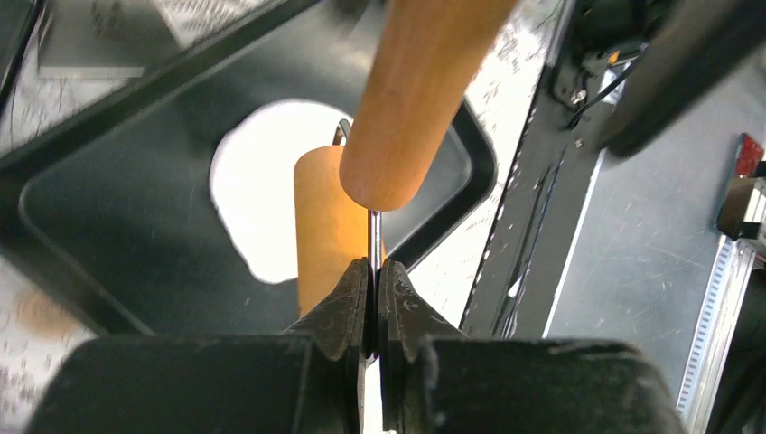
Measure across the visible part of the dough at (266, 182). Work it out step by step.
Real size ~ 13.0 cm
Opposite edges: (241, 256), (295, 99)
Size in pixels = sqrt((295 - 241)**2 + (256 - 99)**2) = 166 px
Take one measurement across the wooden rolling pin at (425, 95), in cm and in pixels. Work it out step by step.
Real size ~ 2.4 cm
Opposite edges: (372, 68), (455, 111)
Size in pixels = sqrt((455 - 372)**2 + (111 - 68)**2) = 93 px
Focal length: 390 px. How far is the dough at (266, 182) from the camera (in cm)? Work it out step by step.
Distance from the camera = focal length * real size / size in pixels = 390 * 13.0 / 166 = 30.5 cm
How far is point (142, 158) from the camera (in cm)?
27.4
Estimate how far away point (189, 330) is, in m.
0.297
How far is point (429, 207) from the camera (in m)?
0.381
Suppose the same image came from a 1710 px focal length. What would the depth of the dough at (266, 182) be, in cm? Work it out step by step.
Distance from the camera = focal length * real size / size in pixels = 1710 * 13.0 / 166 = 133.9 cm
